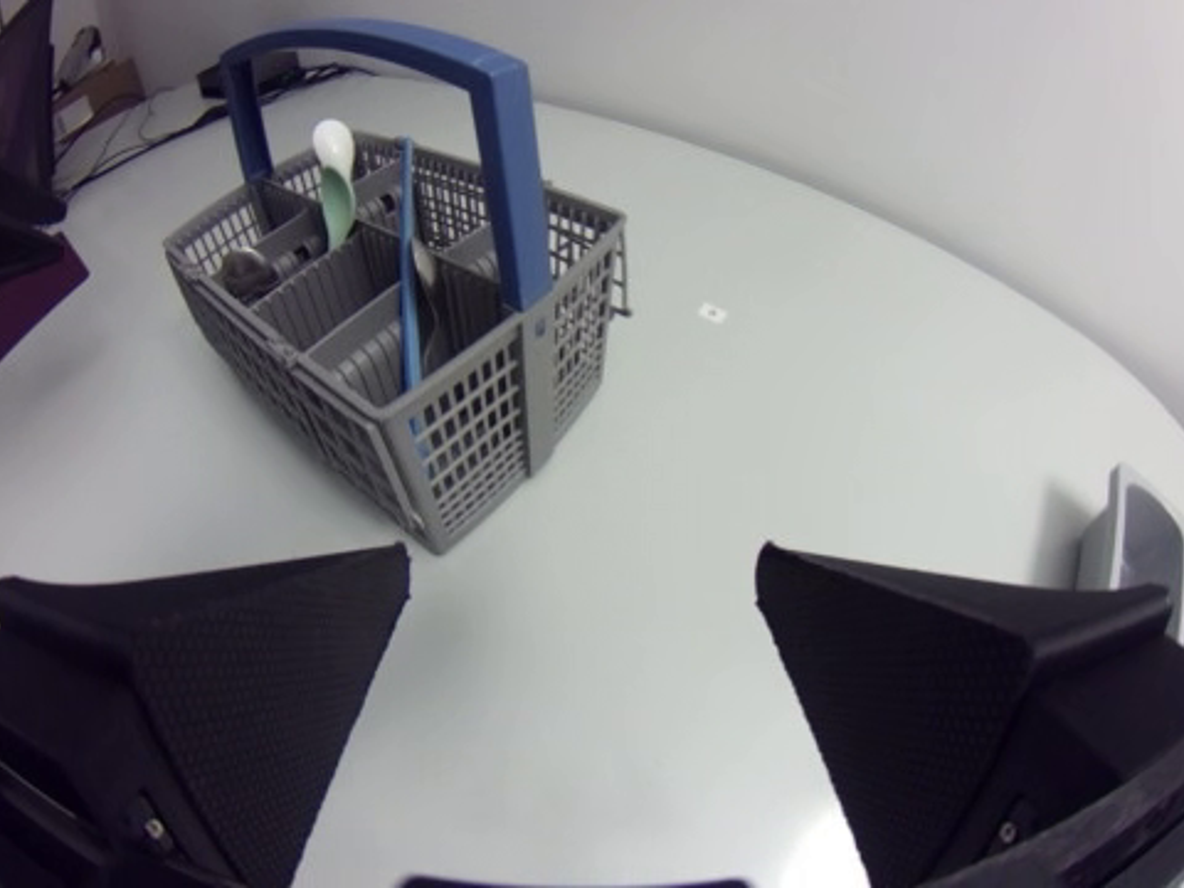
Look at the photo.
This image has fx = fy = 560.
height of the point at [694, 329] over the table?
0.0 centimetres
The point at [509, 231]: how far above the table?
15.0 centimetres
